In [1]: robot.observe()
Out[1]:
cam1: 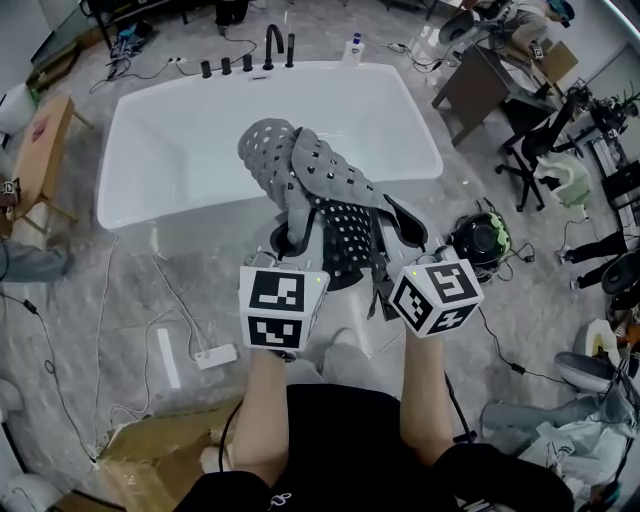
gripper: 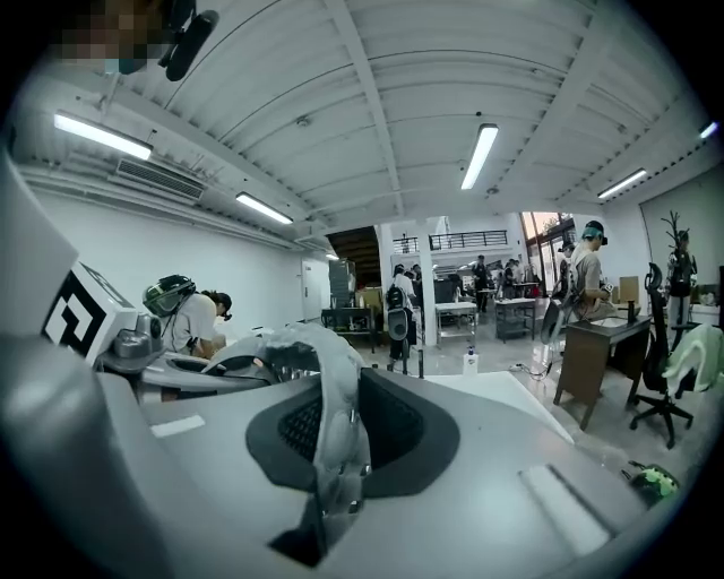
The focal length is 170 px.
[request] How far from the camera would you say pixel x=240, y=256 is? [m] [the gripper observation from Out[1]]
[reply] roughly 3.2 m
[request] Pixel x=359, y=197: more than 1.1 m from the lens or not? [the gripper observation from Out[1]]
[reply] yes
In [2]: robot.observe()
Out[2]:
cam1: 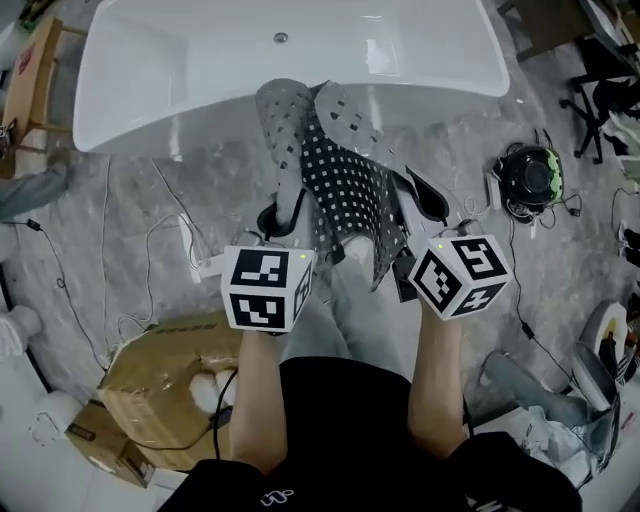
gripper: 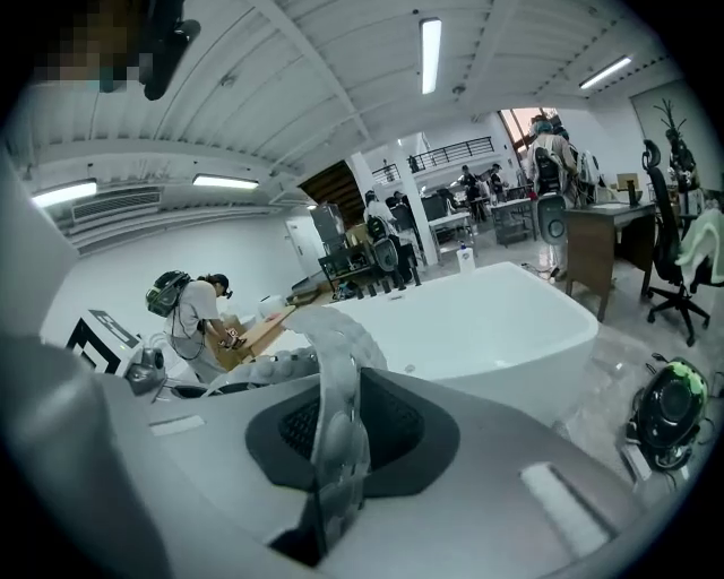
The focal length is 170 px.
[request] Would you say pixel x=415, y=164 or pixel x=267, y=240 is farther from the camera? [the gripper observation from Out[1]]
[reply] pixel x=267, y=240
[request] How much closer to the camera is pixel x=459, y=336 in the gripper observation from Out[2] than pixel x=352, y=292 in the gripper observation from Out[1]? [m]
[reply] 3.4 m
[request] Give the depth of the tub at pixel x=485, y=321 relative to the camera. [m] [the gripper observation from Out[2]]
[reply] roughly 0.5 m
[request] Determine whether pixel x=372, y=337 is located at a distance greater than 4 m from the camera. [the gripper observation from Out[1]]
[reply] no
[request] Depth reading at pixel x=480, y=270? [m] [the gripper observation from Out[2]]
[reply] roughly 0.9 m
